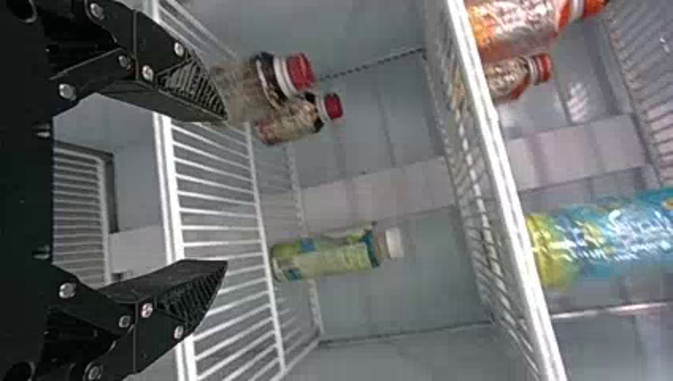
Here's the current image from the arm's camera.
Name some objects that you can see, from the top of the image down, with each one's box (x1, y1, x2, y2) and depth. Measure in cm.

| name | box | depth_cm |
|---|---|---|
| orange bottle | [467, 0, 610, 62] | 31.2 |
| brown bottle | [211, 52, 314, 125] | 36.4 |

